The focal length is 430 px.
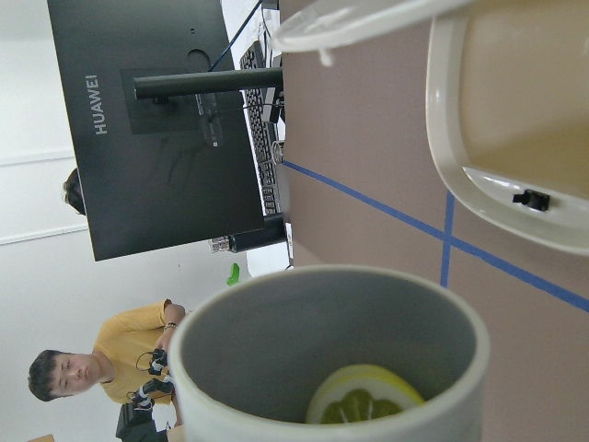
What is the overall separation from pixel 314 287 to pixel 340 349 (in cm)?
2.6

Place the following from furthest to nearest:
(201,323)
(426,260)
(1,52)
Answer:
(1,52)
(426,260)
(201,323)

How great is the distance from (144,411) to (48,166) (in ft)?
4.914

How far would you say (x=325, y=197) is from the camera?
0.656 metres

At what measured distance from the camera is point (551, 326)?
1.097 feet

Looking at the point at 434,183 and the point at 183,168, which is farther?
the point at 183,168

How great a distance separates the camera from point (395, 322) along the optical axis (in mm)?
143

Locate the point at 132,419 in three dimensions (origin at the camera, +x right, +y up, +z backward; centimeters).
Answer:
(-58.0, -71.2, -151.5)

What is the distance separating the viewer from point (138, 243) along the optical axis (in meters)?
0.752

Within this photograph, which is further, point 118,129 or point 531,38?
point 118,129

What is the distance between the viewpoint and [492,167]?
216 mm

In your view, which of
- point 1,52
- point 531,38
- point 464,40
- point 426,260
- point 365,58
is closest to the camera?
point 464,40

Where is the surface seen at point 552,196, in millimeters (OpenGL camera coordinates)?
(106, 9, -175)

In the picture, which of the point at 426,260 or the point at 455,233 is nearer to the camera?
the point at 455,233

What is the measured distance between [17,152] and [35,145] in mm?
94

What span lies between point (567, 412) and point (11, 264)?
2733mm

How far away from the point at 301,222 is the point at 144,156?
1.005ft

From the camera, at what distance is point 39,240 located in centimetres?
240.8

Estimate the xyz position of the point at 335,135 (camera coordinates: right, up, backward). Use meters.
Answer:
(0.055, 0.117, -0.593)

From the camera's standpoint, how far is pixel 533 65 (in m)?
0.232

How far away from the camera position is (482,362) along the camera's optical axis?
130 mm

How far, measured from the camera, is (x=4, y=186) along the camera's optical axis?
2271 millimetres

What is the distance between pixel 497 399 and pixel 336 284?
13.73 inches
